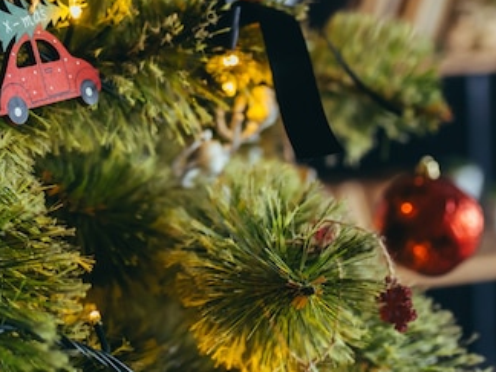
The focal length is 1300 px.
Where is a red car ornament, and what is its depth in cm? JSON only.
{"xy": [43, 75], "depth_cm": 75.5}
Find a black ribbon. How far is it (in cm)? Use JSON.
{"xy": [288, 77], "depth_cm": 81.8}
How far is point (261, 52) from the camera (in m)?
0.848
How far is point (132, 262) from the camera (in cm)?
87.4
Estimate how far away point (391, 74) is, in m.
1.034
